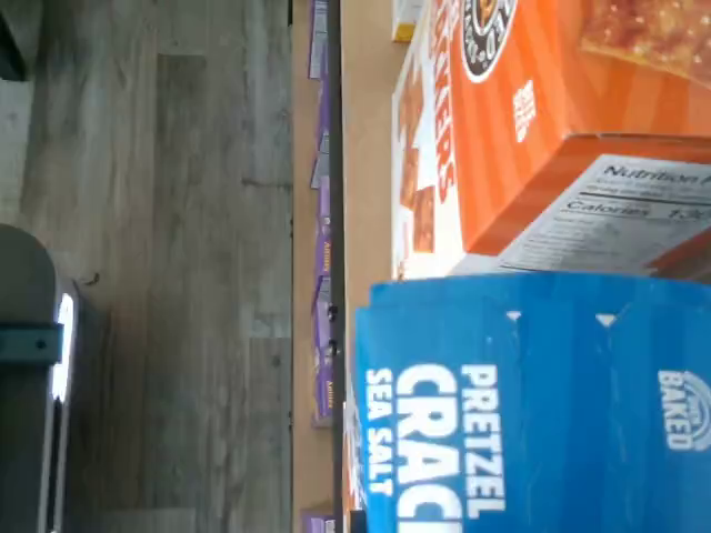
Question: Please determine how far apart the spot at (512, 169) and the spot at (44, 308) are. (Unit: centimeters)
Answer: ~63.9 centimeters

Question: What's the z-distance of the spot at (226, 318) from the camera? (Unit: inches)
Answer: Maybe 41.3 inches.

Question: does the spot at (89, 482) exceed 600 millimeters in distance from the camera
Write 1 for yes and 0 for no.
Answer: 1

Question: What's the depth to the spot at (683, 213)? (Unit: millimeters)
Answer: 180 millimeters or so.

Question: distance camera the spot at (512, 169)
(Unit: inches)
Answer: I'd estimate 6.9 inches.

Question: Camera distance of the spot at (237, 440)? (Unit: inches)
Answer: The depth is 39.3 inches.

